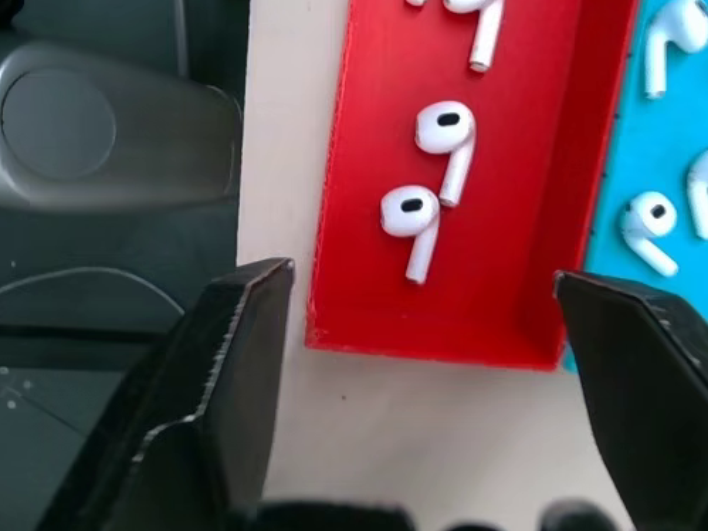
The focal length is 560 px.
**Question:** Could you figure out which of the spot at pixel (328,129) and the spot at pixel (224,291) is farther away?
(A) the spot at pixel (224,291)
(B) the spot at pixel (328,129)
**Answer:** B

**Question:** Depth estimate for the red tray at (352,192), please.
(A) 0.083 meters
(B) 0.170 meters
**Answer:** B

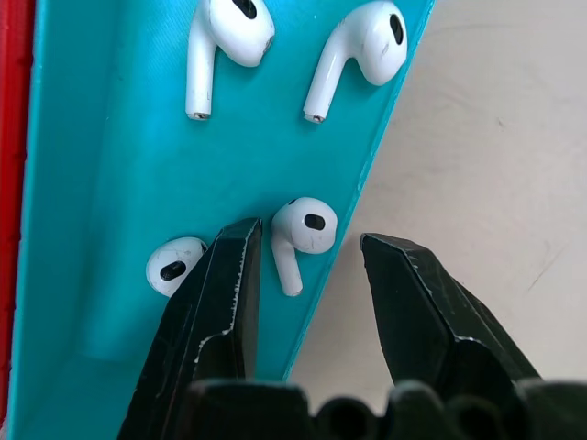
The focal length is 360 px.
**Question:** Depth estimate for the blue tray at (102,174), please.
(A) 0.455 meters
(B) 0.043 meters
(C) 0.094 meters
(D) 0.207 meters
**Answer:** C

